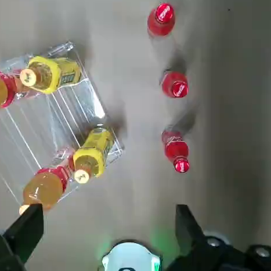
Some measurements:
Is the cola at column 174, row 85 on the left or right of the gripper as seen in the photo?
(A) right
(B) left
(A)
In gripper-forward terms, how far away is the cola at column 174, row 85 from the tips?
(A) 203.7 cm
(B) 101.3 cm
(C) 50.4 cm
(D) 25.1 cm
(D)
